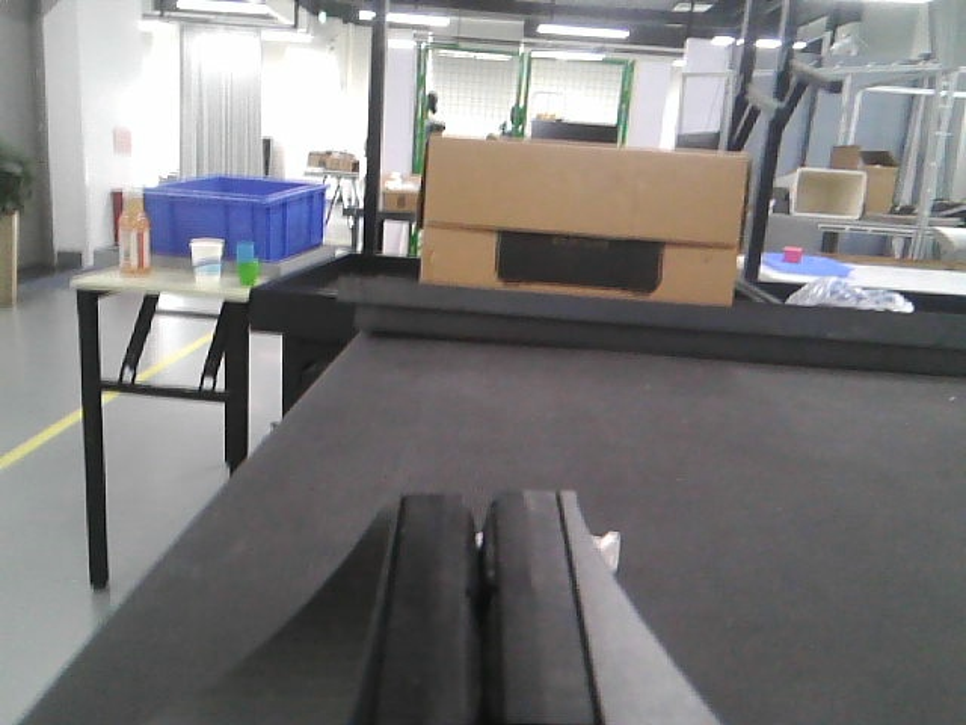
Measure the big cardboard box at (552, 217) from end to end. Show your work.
Real size ~ 46.3 cm
Opposite edges: (424, 209), (742, 230)
Size in pixels = sqrt((742 - 424)**2 + (230 - 209)**2) = 319 px
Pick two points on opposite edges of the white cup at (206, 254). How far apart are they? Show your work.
Real size ~ 9.9 cm
Opposite edges: (206, 237), (206, 283)
Size in pixels = 283 - 237 = 46 px
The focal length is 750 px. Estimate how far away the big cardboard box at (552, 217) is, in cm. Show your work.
Distance from the camera = focal length * real size / size in pixels = 750 * 46.3 / 319 = 108.9 cm
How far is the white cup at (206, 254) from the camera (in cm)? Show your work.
Distance from the camera = focal length * real size / size in pixels = 750 * 9.9 / 46 = 161.4 cm
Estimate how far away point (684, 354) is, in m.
1.094
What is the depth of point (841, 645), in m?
0.445
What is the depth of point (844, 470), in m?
0.715
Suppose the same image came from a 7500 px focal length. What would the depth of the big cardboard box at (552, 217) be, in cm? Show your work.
Distance from the camera = focal length * real size / size in pixels = 7500 * 46.3 / 319 = 1088.6 cm
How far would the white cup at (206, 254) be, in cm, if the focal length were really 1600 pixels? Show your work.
Distance from the camera = focal length * real size / size in pixels = 1600 * 9.9 / 46 = 344.3 cm
